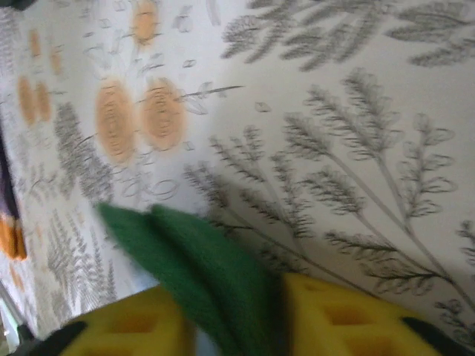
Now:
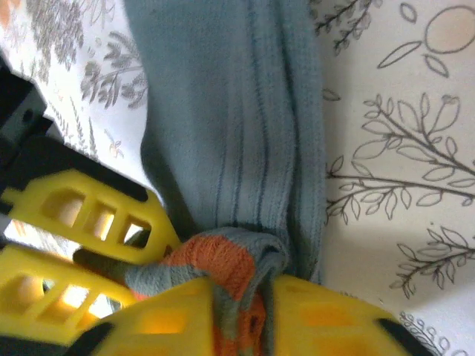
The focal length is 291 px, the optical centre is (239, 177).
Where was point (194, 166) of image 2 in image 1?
out of view
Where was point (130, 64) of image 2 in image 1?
hidden
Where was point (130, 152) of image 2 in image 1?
hidden
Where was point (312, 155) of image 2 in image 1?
out of view
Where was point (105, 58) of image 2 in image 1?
hidden
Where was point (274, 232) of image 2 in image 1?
out of view
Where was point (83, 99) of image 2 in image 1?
[105, 240]
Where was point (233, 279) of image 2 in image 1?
moved
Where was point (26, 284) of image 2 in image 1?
out of view
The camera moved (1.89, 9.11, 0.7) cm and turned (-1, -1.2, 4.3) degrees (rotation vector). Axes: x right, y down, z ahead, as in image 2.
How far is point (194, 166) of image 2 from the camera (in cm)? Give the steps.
Same point in image 1: out of view, so can't triangulate
Depth ≈ 10.7 cm
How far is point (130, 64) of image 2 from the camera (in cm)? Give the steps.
Same point in image 1: hidden, so can't triangulate
Depth ≈ 13.5 cm
